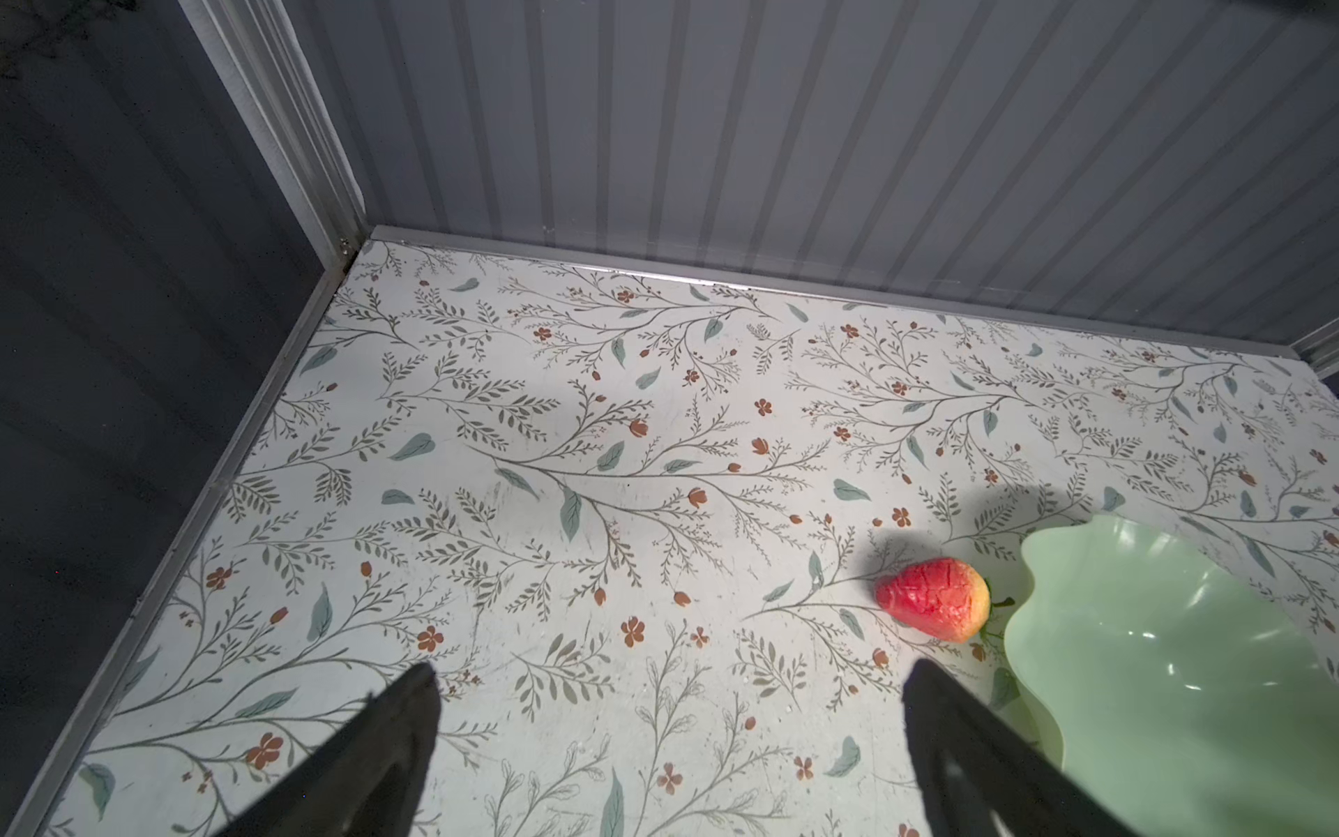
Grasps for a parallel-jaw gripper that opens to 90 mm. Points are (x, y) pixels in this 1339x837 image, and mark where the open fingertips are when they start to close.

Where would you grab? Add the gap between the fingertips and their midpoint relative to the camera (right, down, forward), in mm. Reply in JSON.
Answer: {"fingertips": [[916, 642], [932, 553]], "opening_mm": 66, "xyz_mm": [180, 118, 333]}

